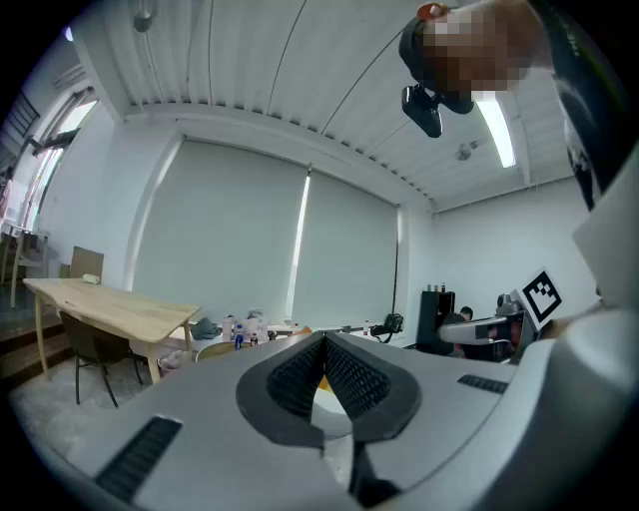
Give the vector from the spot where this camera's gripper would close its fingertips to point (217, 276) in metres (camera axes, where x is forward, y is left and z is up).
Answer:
(1.254, 1.071, -0.139)

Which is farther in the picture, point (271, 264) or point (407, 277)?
point (407, 277)

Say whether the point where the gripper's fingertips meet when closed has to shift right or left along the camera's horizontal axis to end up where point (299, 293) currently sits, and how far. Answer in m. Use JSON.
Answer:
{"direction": "left", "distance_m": 0.257}

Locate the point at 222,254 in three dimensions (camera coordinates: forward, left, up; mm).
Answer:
(1405, 1025, 44)

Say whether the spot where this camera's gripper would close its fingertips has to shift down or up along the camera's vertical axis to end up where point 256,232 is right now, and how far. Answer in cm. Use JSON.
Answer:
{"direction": "up", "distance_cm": 34.1}

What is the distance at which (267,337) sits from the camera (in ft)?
4.67

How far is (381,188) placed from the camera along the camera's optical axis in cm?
220.5

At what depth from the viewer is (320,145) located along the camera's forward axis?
1.64 metres

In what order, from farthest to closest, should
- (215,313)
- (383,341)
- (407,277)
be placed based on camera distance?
(407,277) → (383,341) → (215,313)

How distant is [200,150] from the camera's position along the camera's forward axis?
1316 millimetres

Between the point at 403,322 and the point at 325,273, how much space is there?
57.94 inches

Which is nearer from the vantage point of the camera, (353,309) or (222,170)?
(222,170)

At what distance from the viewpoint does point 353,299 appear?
1963 mm

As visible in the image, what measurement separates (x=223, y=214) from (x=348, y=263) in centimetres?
162.0

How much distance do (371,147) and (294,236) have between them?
64.16 inches

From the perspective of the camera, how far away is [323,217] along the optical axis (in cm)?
188.3

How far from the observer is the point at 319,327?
173.1 centimetres

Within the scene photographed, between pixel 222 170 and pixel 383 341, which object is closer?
pixel 222 170

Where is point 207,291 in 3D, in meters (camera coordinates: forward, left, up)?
(1.307, 1.158, -0.344)

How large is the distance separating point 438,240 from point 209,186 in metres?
3.82

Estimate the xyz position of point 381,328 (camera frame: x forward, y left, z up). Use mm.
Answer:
(1944, -860, -1003)

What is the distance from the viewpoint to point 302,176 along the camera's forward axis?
1845mm

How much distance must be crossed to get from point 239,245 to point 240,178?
803mm

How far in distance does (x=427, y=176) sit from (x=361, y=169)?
46.49 inches

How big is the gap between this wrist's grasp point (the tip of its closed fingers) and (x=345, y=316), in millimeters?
1950

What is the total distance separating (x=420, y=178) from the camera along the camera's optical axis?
2.09 meters

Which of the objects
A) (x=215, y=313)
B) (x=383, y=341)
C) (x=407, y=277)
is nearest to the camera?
(x=215, y=313)
